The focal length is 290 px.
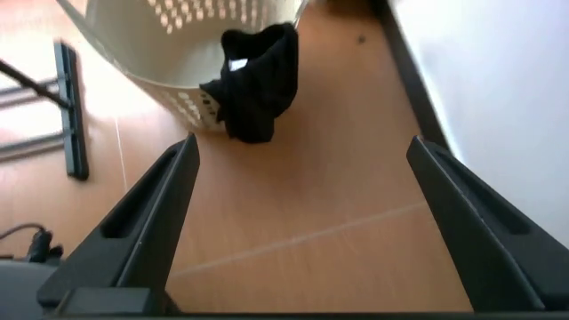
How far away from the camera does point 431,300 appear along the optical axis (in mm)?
676

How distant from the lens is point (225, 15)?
0.794 meters

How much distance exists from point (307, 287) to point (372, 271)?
16.7 centimetres

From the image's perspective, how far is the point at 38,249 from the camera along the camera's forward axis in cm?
50.9

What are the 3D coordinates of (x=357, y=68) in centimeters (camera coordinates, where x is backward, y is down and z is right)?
(-89.4, -29.5, 23.7)

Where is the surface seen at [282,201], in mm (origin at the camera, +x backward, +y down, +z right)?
(-756, 104, -1)

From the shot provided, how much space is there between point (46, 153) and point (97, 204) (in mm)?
193

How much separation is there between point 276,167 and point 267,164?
0.028 m

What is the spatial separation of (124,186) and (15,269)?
29.1 cm

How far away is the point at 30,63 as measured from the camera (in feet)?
2.486

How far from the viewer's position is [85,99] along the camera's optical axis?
0.771 meters

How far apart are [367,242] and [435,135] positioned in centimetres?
35.9

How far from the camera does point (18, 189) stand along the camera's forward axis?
26.98 inches

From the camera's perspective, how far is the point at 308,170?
792mm

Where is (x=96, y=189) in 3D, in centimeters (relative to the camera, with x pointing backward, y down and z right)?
(-70.8, 7.0, -46.6)

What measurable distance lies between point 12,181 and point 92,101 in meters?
0.267

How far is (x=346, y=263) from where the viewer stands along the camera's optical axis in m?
0.702

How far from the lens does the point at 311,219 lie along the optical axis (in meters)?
0.759
